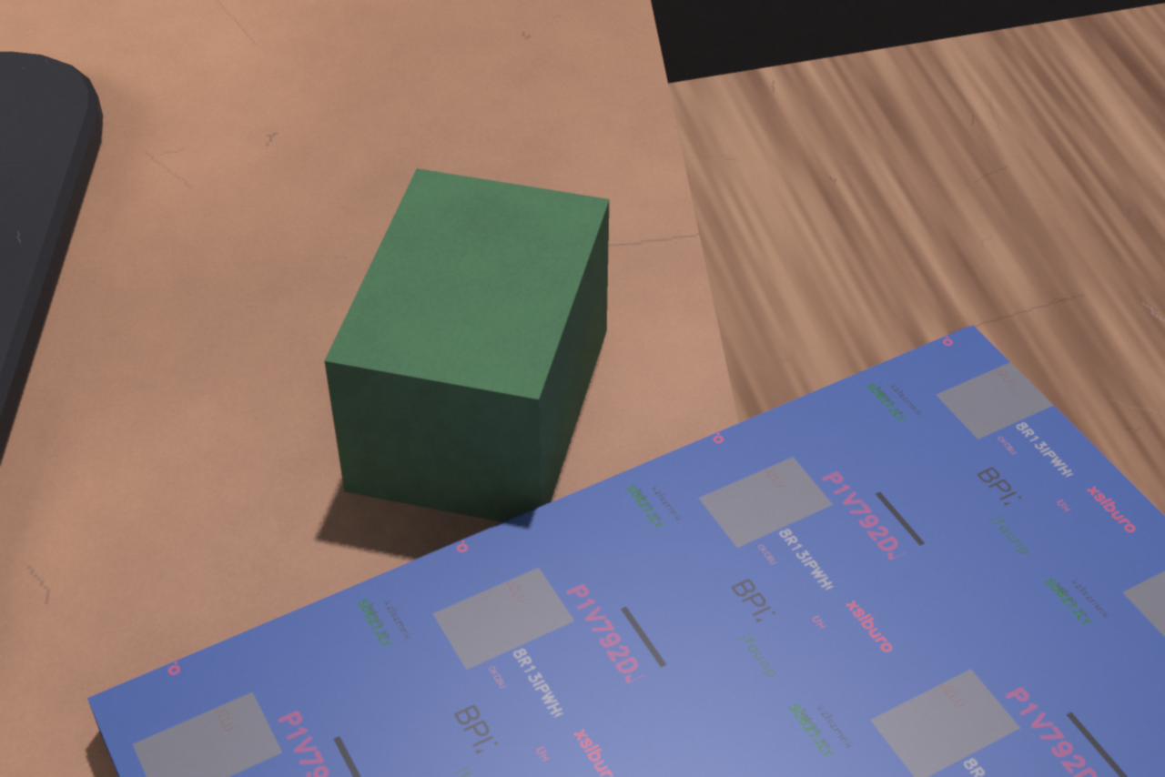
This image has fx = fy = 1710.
Prompt: Identify the one closer to the camera: the spot at (352, 29) or the spot at (438, 446).
Response: the spot at (438, 446)

Prompt: how far away is the block at pixel (471, 346) from the camera in this shot
Don't use digits.
Response: thirteen inches

Prompt: What distance is the spot at (401, 629) from the camera at? Don't use digits.
Response: twelve inches

Prompt: Which has the larger depth value, the spot at (523, 471) or the spot at (247, 74)?
Response: the spot at (247, 74)

Prompt: What's the depth to the spot at (582, 707)? Don't use digits.
Response: twelve inches

Prompt: Find out if the spot at (249, 724) is farther than 5 inches from the camera
Write 1 for yes and 0 for no.
Response: 1

